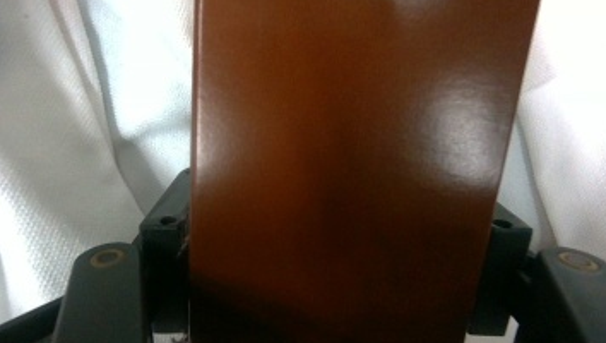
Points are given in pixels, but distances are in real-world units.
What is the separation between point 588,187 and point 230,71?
0.123 metres

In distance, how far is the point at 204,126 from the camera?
0.065 meters

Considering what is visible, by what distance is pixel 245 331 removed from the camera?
7.2cm

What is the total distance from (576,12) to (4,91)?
16.1cm

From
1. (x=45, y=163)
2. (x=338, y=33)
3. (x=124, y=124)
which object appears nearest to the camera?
(x=338, y=33)

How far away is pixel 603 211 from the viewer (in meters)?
0.124

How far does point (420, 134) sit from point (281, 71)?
27mm

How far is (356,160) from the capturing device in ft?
0.220

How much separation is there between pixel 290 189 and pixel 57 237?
0.060 m

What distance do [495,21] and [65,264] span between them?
102 millimetres

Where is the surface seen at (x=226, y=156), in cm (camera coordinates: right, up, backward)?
(-1.4, 0.3, -6.6)

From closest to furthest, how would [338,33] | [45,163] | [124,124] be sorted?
[338,33]
[45,163]
[124,124]

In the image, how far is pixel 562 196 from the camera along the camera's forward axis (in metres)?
0.129

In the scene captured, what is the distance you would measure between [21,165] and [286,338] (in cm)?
7.3

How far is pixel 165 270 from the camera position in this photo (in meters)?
0.074

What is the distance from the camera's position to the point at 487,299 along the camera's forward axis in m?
0.078

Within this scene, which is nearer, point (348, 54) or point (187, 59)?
point (348, 54)

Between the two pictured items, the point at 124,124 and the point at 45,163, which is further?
the point at 124,124

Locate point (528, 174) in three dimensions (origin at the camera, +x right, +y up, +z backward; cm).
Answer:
(7.7, -0.1, -13.3)

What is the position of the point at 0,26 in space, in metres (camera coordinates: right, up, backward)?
(-0.077, 0.037, -0.090)

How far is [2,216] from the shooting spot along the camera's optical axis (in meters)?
0.081

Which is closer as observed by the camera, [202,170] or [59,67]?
[202,170]

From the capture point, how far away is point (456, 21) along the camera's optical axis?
6.3 cm
